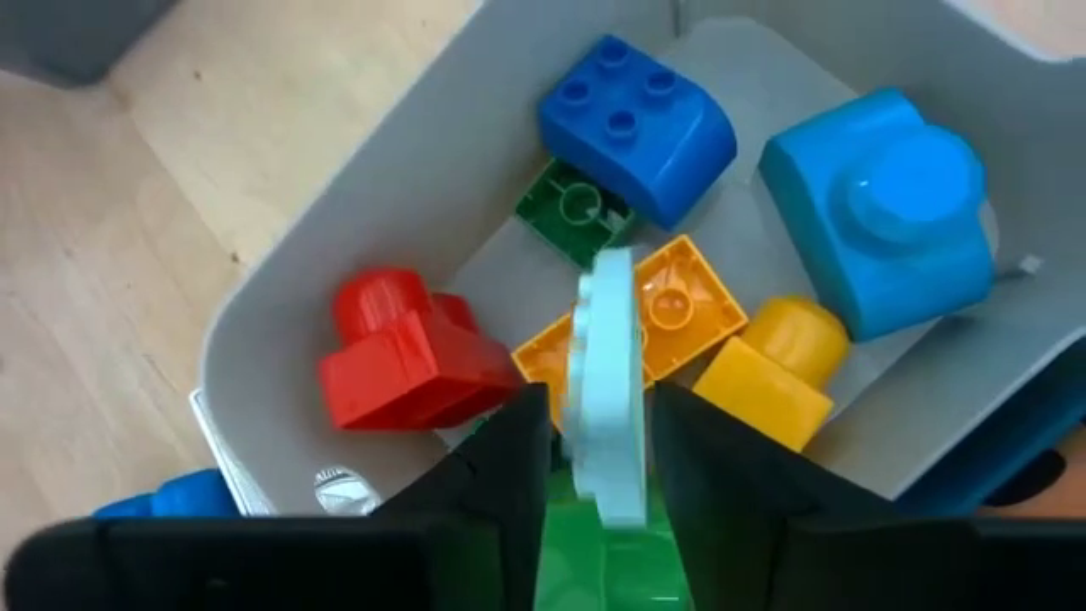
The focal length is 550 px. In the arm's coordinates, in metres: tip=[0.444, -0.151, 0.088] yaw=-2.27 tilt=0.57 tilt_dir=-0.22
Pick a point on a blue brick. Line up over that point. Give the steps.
Blue brick: pixel (637, 116)
Going straight down, the gripper lands at: (598, 401)
Offset right in the picture ≈ 0.006 m
Offset up in the picture ≈ 0.074 m
Picture right, in the arm's axes = (cos(yaw), sin(yaw)) = (cos(-2.27), sin(-2.27)) = (-0.644, -0.765)
Picture up, in the arm's axes = (-sin(yaw), cos(yaw)) = (0.765, -0.644)
Move = offset right * picture right + offset up * picture up = 0.006 * (-0.644, -0.765) + 0.074 * (0.765, -0.644) = (0.053, -0.052) m
New position = tip + move = (0.444, -0.151) + (0.053, -0.052) = (0.497, -0.203) m
Distance to move = sqrt(0.053^2 + (-0.052)^2) = 0.074 m
Lined up to begin with (within 0.02 m)? 0.074 >= 0.02, so no
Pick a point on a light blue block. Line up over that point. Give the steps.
Light blue block: pixel (606, 367)
Going straight down, the gripper lands at: (598, 401)
Offset right in the picture ≈ 0.005 m
Offset up in the picture ≈ 0.007 m
Picture right, in the arm's axes = (cos(yaw), sin(yaw)) = (cos(-2.27), sin(-2.27)) = (-0.644, -0.765)
Picture up, in the arm's axes = (-sin(yaw), cos(yaw)) = (0.765, -0.644)
Move = offset right * picture right + offset up * picture up = 0.005 * (-0.644, -0.765) + 0.007 * (0.765, -0.644) = (0.002, -0.008) m
New position = tip + move = (0.444, -0.151) + (0.002, -0.008) = (0.446, -0.159) m
Distance to move = sqrt(0.002^2 + (-0.008)^2) = 0.008 m
Lined up to begin with (within 0.02 m)? 0.008 < 0.02, so yes
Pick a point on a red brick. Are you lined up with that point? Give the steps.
Red brick: pixel (404, 367)
Going straight down, the gripper lands at: (598, 401)
Offset right in the picture ≈ -0.048 m
Offset up in the picture ≈ 0.008 m
Picture right, in the arm's axes = (cos(yaw), sin(yaw)) = (cos(-2.27), sin(-2.27)) = (-0.644, -0.765)
Picture up, in the arm's axes = (-sin(yaw), cos(yaw)) = (0.765, -0.644)
Move = offset right * picture right + offset up * picture up = -0.048 * (-0.644, -0.765) + 0.008 * (0.765, -0.644) = (0.037, 0.032) m
New position = tip + move = (0.444, -0.151) + (0.037, 0.032) = (0.481, -0.119) m
Distance to move = sqrt(0.037^2 + 0.032^2) = 0.049 m
Lined up (within 0.02 m)? 0.049 >= 0.02, so no
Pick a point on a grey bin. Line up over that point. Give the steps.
Grey bin: pixel (299, 297)
Going straight down, the gripper lands at: (598, 401)
Offset right in the picture ≈ -0.079 m
Offset up in the picture ≈ 0.025 m
Picture right, in the arm's axes = (cos(yaw), sin(yaw)) = (cos(-2.27), sin(-2.27)) = (-0.644, -0.765)
Picture up, in the arm's axes = (-sin(yaw), cos(yaw)) = (0.765, -0.644)
Move = offset right * picture right + offset up * picture up = -0.079 * (-0.644, -0.765) + 0.025 * (0.765, -0.644) = (0.070, 0.044) m
New position = tip + move = (0.444, -0.151) + (0.070, 0.044) = (0.514, -0.107) m
Distance to move = sqrt(0.070^2 + 0.044^2) = 0.083 m
Lined up to begin with (within 0.02 m)? 0.083 >= 0.02, so no
